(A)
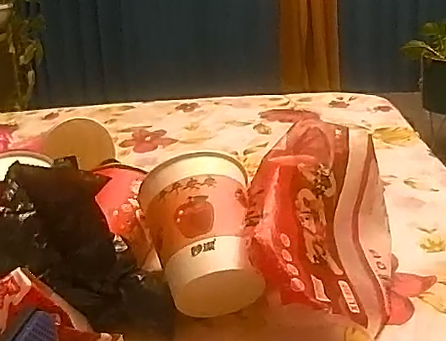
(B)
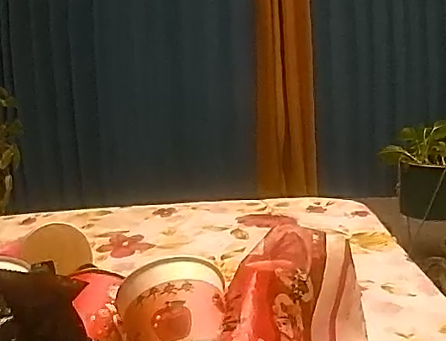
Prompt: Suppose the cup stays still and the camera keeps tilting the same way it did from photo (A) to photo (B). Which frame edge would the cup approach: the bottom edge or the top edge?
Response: the bottom edge

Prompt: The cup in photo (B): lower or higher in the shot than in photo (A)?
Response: lower

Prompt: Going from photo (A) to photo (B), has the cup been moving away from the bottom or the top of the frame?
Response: the top

